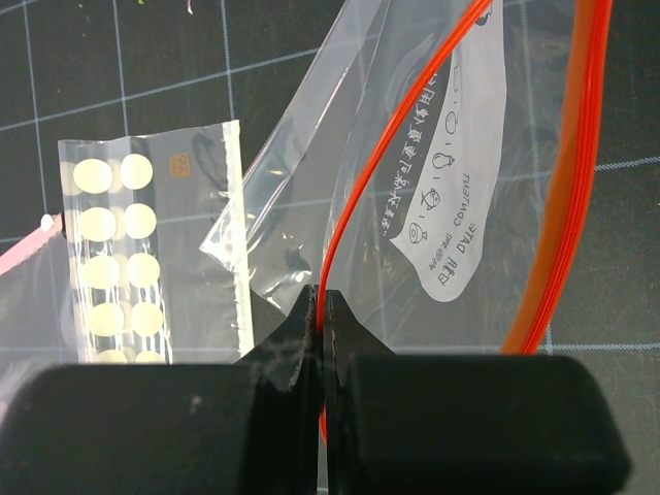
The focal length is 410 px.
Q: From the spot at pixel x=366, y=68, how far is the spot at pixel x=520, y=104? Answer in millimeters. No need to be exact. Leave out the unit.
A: 103
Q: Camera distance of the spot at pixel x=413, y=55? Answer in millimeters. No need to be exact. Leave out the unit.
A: 265
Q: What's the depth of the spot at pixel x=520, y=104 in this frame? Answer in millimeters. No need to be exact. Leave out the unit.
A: 250
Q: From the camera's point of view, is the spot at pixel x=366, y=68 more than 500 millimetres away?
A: no
